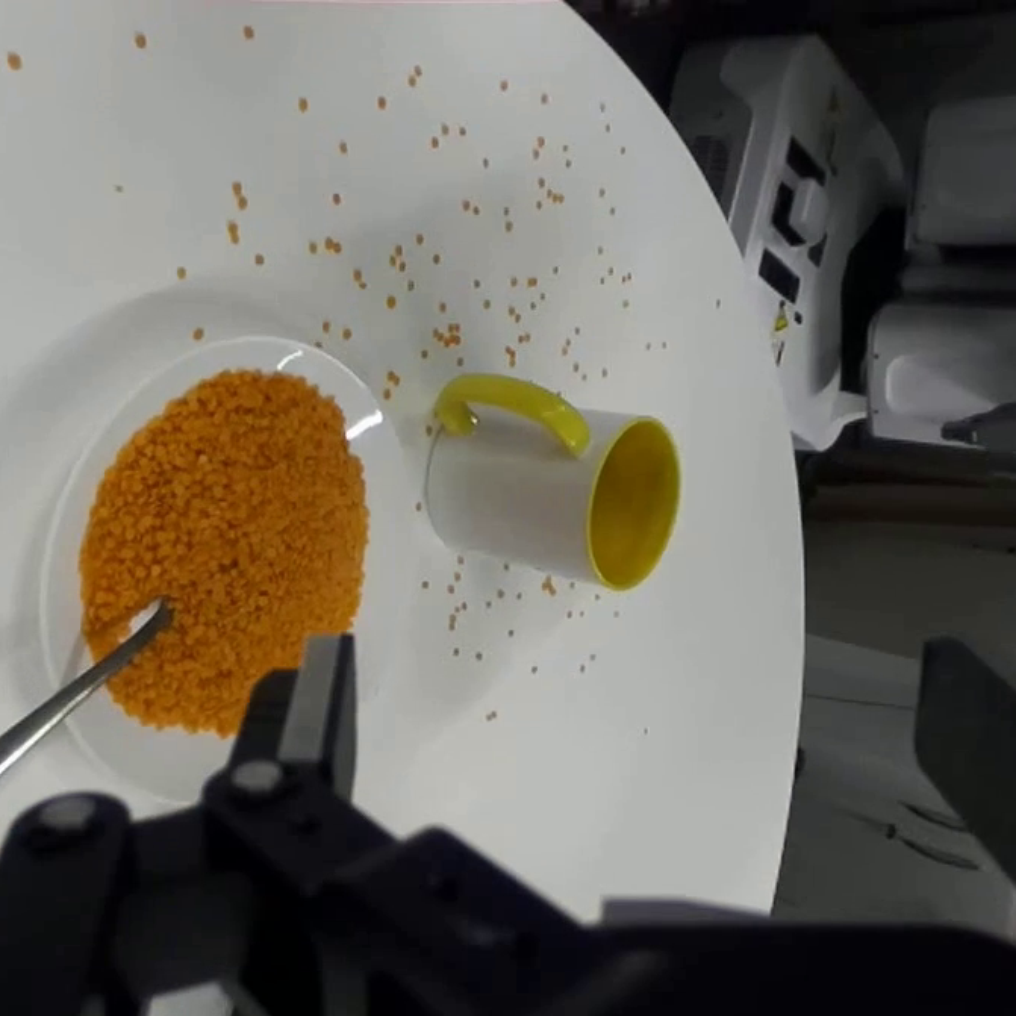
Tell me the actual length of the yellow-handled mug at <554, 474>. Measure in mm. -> about 122 mm
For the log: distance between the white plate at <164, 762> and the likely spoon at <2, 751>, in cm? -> about 7.1 cm
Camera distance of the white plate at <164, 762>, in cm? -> about 40.0 cm
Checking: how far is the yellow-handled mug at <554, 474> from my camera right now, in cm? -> about 45.6 cm
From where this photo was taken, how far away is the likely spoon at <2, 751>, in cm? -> about 34.2 cm
